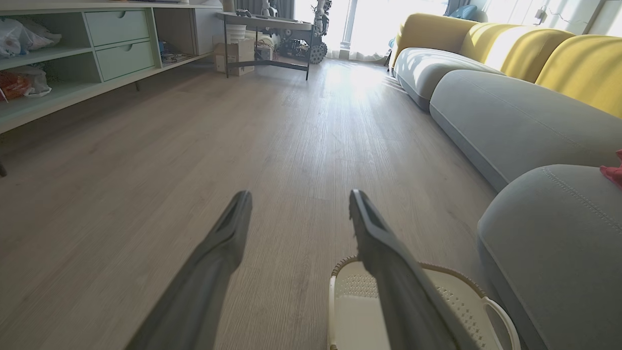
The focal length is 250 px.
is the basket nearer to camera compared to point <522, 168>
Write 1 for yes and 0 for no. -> 1
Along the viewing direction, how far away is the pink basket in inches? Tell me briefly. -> I can't spot any pink basket.
